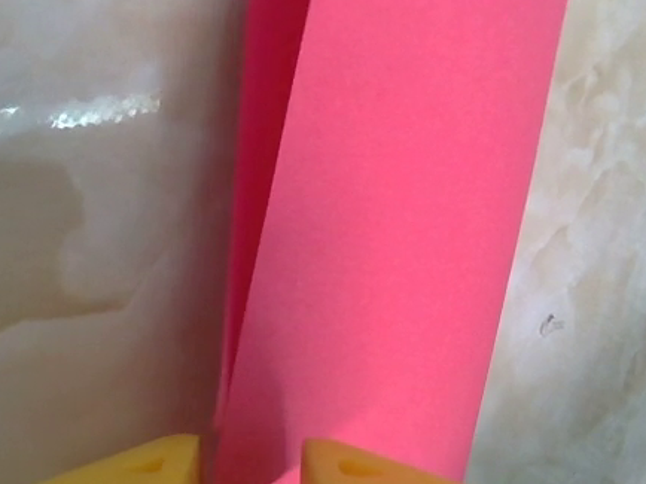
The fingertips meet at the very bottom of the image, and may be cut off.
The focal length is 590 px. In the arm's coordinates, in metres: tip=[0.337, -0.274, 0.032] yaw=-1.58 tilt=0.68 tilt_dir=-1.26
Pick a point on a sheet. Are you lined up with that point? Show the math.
Sheet: pixel (407, 218)
Spot straight below the gripper: (210, 431)
Offset right in the picture ≈ 0.052 m
Offset up in the picture ≈ 0.032 m
Picture right, in the arm's axes = (cos(yaw), sin(yaw)) = (cos(-1.58), sin(-1.58)) = (-0.009, -1.000)
Picture up, in the arm's axes = (-sin(yaw), cos(yaw)) = (1.000, -0.009)
Move = offset right × picture right + offset up × picture up = 0.052 × (-0.009, -1.000) + 0.032 × (1.000, -0.009) = (0.032, -0.052) m
New position = tip + move = (0.337, -0.274) + (0.032, -0.052) = (0.369, -0.326) m
Distance to move = √(0.032² + (-0.052)²) = 0.061 m
Lined up (within 0.02 m)? 0.061 ≥ 0.02, so no
